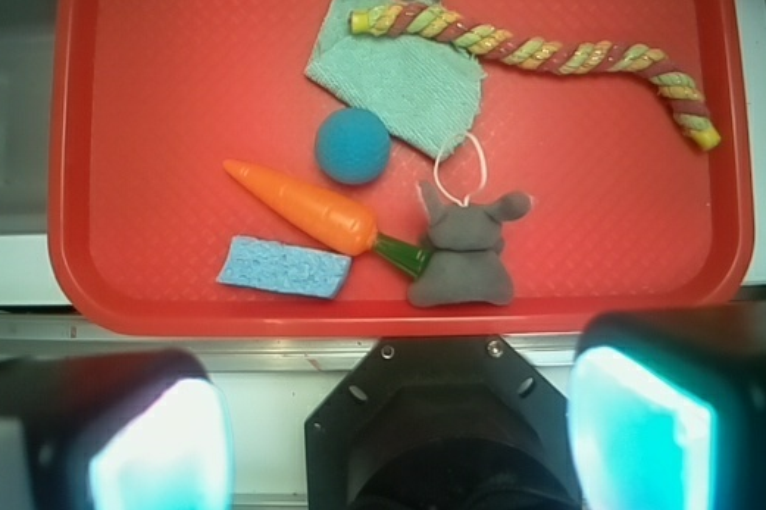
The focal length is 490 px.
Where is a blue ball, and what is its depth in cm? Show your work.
Location: (353, 146)
Edges: (345, 184), (360, 109)
Size in the image = √((360 − 345)² + (184 − 109)²) = 76 px
Actual size ≈ 4.1 cm
Distance from the camera = focal length × actual size ÷ size in the image = 490 × 4.1 ÷ 76 = 26.4 cm
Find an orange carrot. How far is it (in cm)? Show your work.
Location: (300, 206)
Edges: (225, 161), (424, 270)
Size in the image = √((424 − 225)² + (270 − 161)²) = 227 px
Actual size ≈ 13.0 cm
Distance from the camera = focal length × actual size ÷ size in the image = 490 × 13.0 ÷ 227 = 28.1 cm
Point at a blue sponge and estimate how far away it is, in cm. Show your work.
Location: (284, 268)
Edges: (226, 258), (345, 280)
Size in the image = √((345 − 226)² + (280 − 258)²) = 121 px
Actual size ≈ 6.8 cm
Distance from the camera = focal length × actual size ÷ size in the image = 490 × 6.8 ÷ 121 = 27.5 cm
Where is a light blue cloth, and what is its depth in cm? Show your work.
Location: (396, 75)
Edges: (324, 20), (473, 120)
Size in the image = √((473 − 324)² + (120 − 20)²) = 179 px
Actual size ≈ 10.7 cm
Distance from the camera = focal length × actual size ÷ size in the image = 490 × 10.7 ÷ 179 = 29.3 cm
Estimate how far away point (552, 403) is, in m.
0.254
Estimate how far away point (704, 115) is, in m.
0.277
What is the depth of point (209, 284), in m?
0.280
